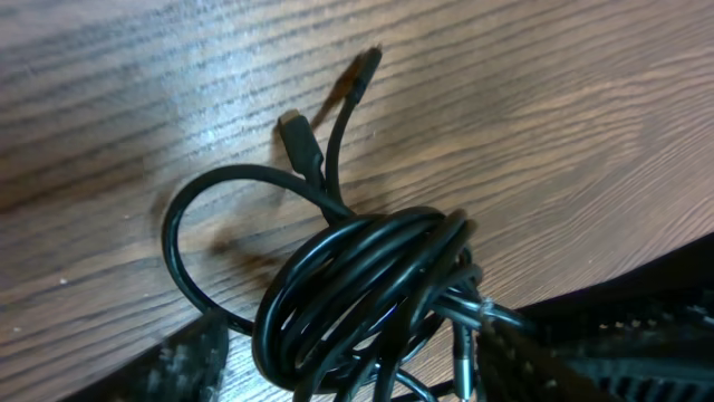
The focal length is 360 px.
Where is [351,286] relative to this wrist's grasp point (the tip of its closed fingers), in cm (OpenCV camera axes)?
(-0.1, -1.1, 0.3)

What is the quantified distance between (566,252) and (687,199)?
0.712ft

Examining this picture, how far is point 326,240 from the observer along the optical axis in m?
0.10

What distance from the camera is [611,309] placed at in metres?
0.10

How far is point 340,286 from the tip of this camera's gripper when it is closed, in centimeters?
1.2

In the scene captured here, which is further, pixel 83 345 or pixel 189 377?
pixel 83 345

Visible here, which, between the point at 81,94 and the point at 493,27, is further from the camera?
the point at 493,27

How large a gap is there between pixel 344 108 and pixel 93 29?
0.10 m

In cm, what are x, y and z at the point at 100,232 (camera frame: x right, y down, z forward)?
(-9.1, 1.1, 12.8)

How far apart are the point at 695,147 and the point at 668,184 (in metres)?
0.06

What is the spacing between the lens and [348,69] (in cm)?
16.5

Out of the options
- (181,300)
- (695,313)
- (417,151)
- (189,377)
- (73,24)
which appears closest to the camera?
(189,377)

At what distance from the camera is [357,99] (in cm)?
16.7

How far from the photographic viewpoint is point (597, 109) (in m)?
0.27

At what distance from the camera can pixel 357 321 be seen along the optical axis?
0.312 ft

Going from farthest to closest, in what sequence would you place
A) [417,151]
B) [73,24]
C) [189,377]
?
[417,151]
[73,24]
[189,377]

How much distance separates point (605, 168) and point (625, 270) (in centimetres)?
11.4

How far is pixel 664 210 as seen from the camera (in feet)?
1.17

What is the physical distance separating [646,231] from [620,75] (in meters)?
0.16

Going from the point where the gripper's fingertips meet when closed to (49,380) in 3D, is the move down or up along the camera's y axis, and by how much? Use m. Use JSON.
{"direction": "down", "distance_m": 0.029}

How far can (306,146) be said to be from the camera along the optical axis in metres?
0.15

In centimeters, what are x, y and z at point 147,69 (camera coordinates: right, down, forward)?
(-7.4, -4.7, 12.7)

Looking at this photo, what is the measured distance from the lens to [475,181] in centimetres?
21.7

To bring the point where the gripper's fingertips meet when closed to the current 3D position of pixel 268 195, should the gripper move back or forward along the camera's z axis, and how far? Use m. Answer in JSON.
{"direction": "forward", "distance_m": 0.060}

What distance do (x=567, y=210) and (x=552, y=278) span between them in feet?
0.17

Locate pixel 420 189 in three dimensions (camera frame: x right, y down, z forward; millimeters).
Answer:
(33, -7, 197)

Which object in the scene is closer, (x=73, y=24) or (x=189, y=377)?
(x=189, y=377)
